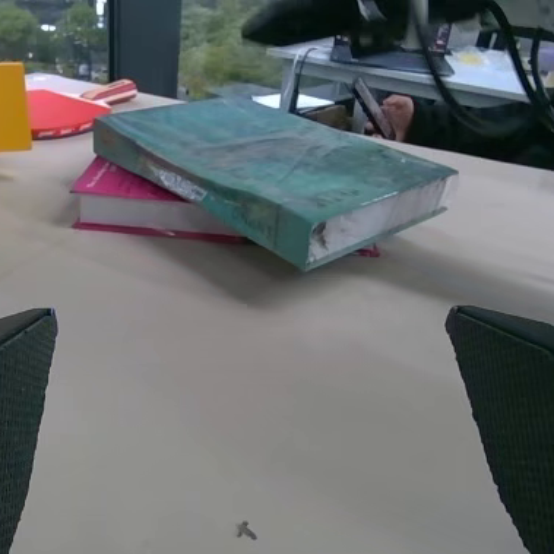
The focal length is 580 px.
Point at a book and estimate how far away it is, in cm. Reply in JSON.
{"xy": [265, 173], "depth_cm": 38.9}
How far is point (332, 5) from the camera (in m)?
0.370
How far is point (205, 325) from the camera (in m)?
0.327
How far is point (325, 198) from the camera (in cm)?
35.9
